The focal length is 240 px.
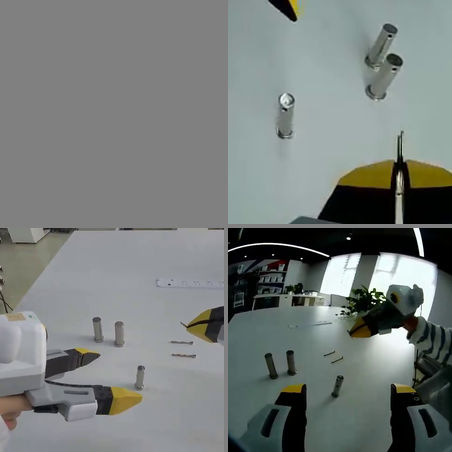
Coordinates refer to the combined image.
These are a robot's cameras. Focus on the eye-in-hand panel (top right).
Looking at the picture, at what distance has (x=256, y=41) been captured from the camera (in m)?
0.29

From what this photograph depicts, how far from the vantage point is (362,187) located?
93mm

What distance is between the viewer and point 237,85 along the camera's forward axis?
0.25 m

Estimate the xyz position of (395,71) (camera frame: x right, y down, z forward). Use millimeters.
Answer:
(61, -43, 249)

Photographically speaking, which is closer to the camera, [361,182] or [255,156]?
[361,182]

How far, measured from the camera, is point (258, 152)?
0.735ft

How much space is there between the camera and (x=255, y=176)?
211 mm

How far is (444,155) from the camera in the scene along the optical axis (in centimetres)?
27.1

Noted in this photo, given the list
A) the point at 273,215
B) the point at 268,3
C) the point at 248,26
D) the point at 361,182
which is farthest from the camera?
the point at 268,3

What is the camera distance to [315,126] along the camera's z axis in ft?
0.84

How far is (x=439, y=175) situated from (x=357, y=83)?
21.8 centimetres

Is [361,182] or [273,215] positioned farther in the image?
[273,215]

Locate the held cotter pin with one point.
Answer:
(399, 177)

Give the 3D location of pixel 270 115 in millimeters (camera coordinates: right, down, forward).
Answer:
(-74, 6, 247)

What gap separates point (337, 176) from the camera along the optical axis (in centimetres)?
23.2

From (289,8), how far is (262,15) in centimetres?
13.9

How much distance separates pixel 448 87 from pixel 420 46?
0.297ft

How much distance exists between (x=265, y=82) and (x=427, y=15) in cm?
36.5
